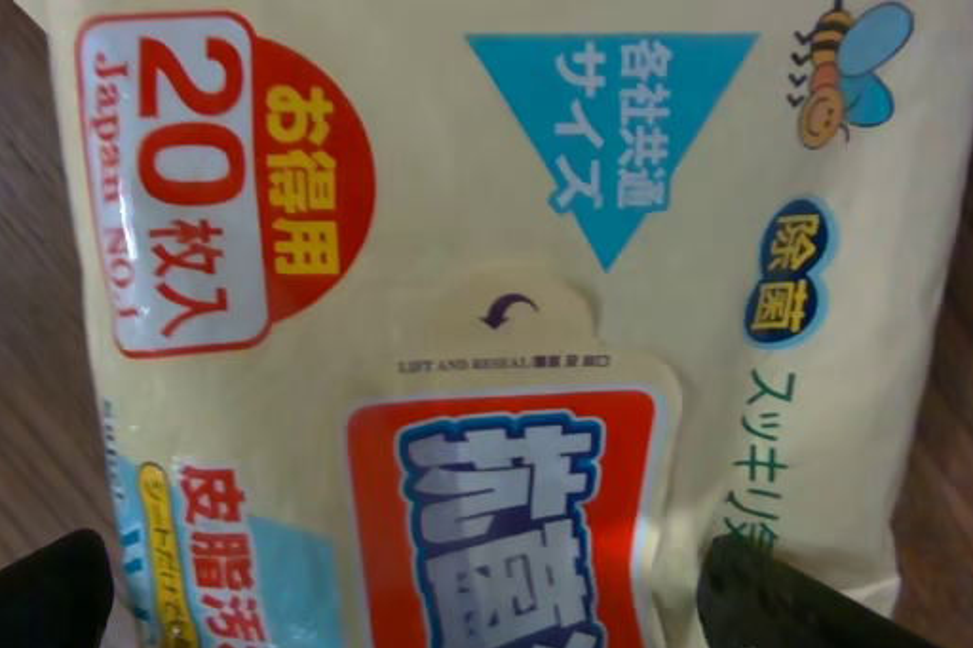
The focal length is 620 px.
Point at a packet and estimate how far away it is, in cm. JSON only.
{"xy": [515, 246], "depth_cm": 7.3}
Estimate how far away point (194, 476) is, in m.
0.076
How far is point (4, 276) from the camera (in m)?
0.114
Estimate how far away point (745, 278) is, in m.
0.079
